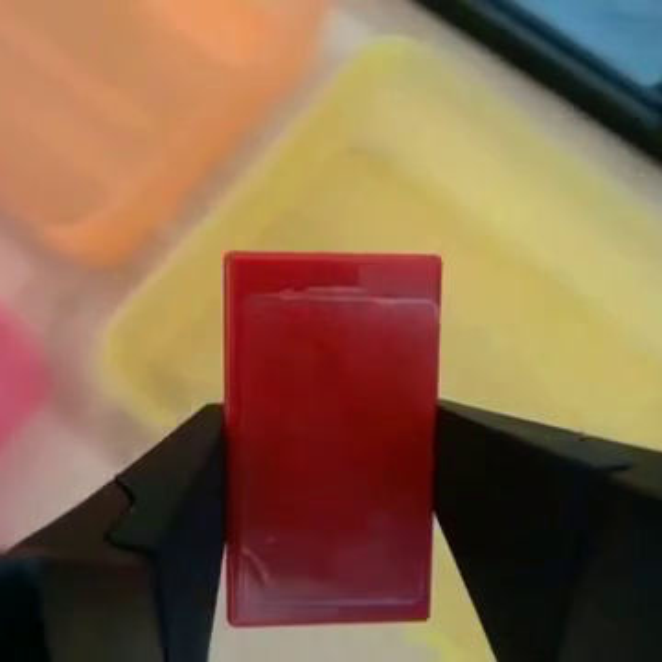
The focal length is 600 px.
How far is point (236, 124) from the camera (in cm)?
30.3
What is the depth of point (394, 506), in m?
0.097
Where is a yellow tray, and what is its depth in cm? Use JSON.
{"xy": [616, 341], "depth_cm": 29.0}
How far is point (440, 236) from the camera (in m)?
0.296
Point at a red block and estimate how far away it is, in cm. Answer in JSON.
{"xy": [330, 313], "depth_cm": 9.5}
